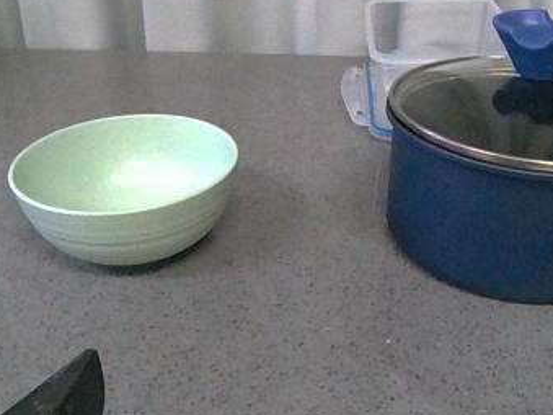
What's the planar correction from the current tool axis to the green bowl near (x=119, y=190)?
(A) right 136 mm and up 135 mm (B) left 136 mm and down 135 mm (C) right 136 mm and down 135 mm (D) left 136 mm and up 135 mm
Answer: (B) left 136 mm and down 135 mm
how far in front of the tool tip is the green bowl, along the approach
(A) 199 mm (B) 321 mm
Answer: (B) 321 mm
